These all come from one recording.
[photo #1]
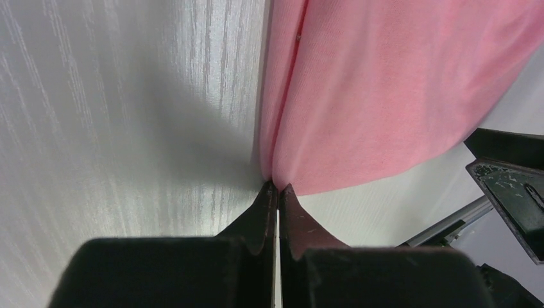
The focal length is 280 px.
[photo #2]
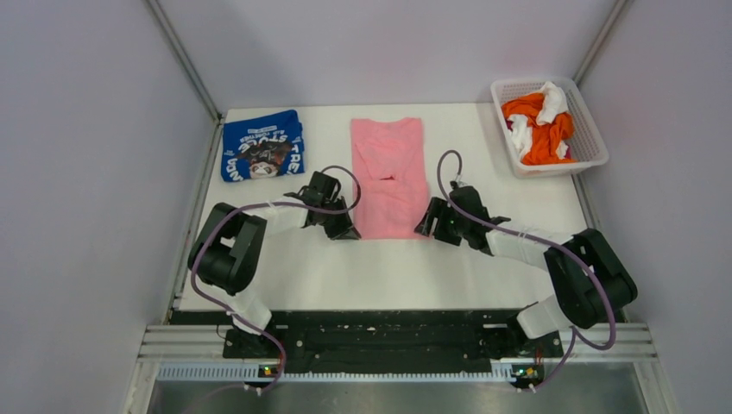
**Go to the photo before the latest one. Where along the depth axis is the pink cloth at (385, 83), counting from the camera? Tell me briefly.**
The distance between the lens and the pink cloth at (385, 83) is 14.5 cm.

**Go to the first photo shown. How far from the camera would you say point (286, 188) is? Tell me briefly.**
The depth of point (286, 188) is 13.3 cm.

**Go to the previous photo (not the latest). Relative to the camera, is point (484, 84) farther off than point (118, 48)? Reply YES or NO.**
YES

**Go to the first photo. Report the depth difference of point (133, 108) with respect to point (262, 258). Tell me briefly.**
The additional distance from the camera to point (133, 108), beyond point (262, 258), is 4.6 cm.

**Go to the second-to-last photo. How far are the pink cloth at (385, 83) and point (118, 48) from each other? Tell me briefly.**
The 3D distance between the pink cloth at (385, 83) and point (118, 48) comes to 12.3 cm.

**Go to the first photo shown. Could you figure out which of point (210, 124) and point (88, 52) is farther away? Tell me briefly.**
Of the pair point (210, 124) and point (88, 52), the one farther out is point (210, 124).

